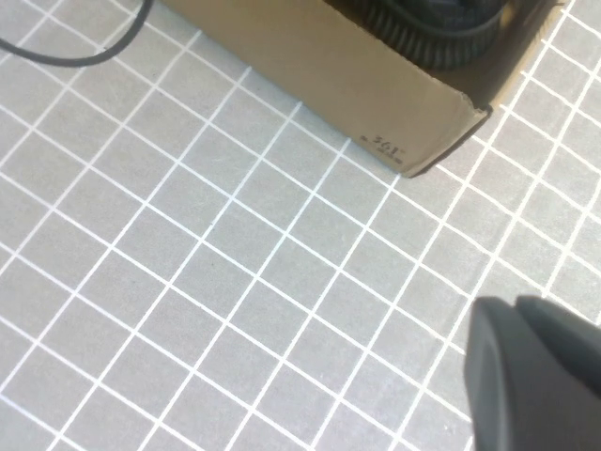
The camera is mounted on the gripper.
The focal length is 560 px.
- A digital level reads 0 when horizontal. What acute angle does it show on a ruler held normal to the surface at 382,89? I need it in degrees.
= 4
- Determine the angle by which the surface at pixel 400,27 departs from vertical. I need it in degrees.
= 8
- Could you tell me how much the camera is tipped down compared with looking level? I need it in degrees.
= 72
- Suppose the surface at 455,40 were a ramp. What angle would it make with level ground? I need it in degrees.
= 70
